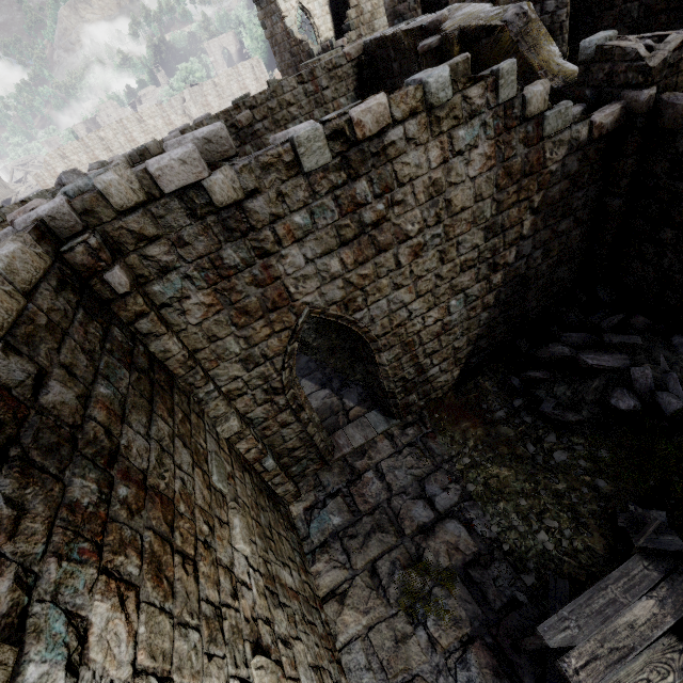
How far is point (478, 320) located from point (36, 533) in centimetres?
762

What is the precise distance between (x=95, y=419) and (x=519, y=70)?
10.2 meters

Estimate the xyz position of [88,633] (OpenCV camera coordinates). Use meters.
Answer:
(-1.54, 1.77, 2.07)

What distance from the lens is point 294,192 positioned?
4.70m

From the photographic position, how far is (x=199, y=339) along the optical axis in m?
5.27

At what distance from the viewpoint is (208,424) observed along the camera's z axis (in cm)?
553

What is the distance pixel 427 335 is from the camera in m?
7.30

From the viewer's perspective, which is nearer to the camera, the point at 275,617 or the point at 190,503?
the point at 190,503

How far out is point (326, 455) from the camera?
7918mm

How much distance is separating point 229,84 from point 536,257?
47933mm

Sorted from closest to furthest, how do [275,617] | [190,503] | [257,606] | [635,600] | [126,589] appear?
[126,589] → [190,503] → [257,606] → [275,617] → [635,600]

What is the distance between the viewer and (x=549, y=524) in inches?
238

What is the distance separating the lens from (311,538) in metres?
7.20

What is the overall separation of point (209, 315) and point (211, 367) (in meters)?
0.95

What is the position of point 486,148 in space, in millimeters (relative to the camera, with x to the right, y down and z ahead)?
(2314, -3083, 5465)

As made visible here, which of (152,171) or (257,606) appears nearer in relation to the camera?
(152,171)

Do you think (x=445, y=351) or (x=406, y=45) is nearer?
(x=445, y=351)

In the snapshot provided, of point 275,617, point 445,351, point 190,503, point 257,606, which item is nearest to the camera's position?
point 190,503

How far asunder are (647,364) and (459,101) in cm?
608

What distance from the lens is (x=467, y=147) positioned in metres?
5.34

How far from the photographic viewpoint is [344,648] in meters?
5.79

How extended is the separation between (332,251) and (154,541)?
4.23 metres

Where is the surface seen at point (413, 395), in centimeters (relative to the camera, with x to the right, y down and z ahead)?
(173, 130, 822)
